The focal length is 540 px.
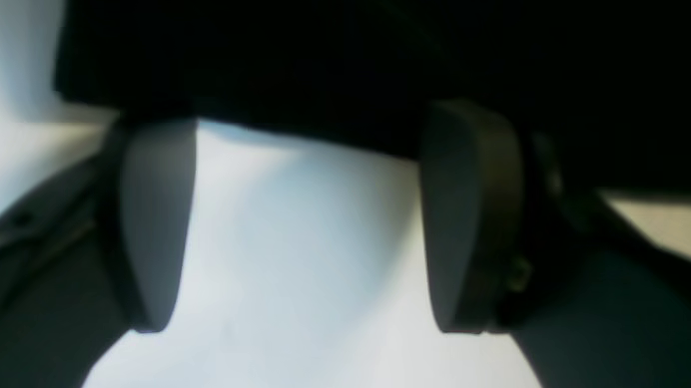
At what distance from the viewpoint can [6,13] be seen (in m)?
0.11

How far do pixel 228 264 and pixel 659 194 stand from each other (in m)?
0.10

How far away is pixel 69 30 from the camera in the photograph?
112mm

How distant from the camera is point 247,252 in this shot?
0.399 feet

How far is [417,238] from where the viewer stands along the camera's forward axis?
0.416 ft

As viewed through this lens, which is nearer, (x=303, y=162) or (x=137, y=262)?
(x=137, y=262)

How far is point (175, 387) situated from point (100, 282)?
47mm

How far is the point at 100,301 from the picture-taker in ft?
0.28

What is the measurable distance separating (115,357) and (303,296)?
43 millimetres

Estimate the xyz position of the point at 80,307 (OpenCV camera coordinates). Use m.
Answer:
(-0.040, 0.017, 0.081)

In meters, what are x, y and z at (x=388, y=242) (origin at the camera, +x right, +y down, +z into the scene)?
(0.010, 0.011, 0.126)

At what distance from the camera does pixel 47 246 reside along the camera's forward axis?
7.3 centimetres

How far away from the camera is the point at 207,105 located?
0.11 metres

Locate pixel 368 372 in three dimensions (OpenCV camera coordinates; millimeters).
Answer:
(5, 41, 126)

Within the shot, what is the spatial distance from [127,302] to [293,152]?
0.156 feet

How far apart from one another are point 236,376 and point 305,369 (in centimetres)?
1.5

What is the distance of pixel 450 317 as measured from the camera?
3.59 inches

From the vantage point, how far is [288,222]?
0.402ft

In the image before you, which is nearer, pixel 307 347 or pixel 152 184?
pixel 152 184

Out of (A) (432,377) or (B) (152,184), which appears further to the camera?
(A) (432,377)
